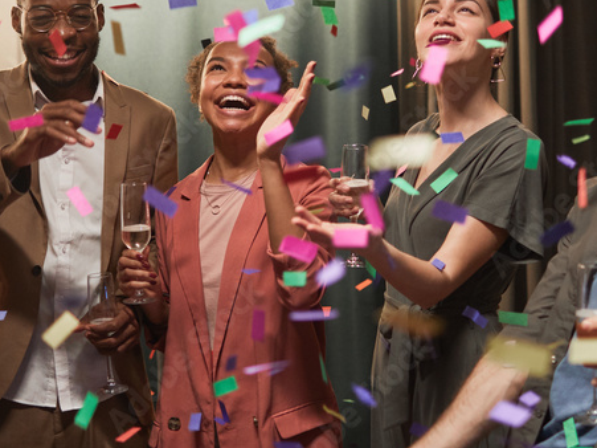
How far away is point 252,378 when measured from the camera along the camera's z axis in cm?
216

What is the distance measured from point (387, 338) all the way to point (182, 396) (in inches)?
20.1

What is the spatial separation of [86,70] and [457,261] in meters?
1.08

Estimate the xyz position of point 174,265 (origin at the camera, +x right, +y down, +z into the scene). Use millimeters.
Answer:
(-303, 101, 2254)

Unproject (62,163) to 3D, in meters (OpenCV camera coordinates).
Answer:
(-0.62, -0.16, 2.40)

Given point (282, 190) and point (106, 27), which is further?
point (106, 27)

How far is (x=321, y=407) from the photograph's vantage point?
87.3 inches

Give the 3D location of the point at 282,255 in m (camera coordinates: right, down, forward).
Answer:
(-0.04, 0.07, 2.09)

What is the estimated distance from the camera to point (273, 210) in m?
2.07

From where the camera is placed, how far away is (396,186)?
7.77 ft

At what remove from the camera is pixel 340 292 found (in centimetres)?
368

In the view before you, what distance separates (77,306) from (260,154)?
0.64 meters

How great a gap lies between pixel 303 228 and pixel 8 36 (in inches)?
79.7

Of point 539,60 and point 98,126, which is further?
point 539,60

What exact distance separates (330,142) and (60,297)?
1628 mm

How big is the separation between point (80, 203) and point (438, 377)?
3.25 feet

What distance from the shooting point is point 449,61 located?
2216 mm

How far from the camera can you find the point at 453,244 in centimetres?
205

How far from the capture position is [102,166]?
240 cm

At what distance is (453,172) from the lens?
84.8 inches

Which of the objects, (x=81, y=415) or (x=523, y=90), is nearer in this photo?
(x=81, y=415)
